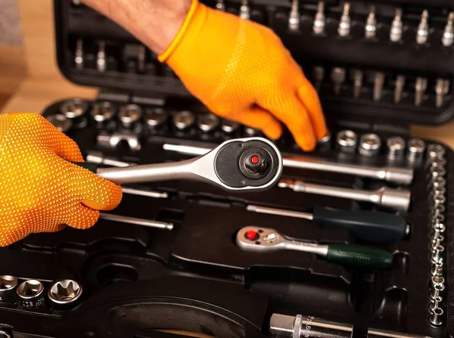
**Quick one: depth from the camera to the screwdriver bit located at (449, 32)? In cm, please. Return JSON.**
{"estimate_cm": 115.6}

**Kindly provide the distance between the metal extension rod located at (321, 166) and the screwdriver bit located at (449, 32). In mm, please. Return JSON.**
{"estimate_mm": 187}

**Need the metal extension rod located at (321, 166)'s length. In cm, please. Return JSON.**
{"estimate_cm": 24.9}

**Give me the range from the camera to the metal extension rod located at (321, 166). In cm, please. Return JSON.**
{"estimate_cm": 114.4}

